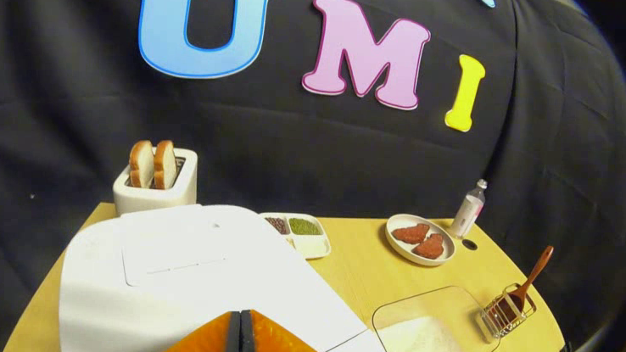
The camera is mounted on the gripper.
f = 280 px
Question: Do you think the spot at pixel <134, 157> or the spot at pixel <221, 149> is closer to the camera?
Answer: spot at pixel <134, 157>

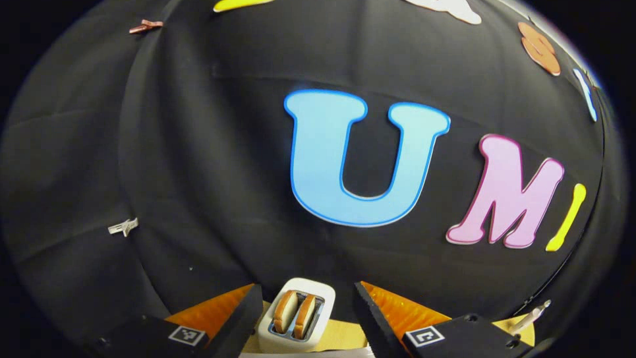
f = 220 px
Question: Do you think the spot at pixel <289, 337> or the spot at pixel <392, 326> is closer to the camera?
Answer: spot at pixel <392, 326>

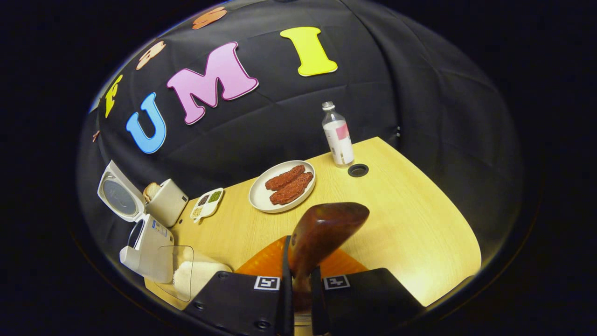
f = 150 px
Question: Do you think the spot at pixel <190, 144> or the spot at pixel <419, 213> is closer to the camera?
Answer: spot at pixel <419, 213>

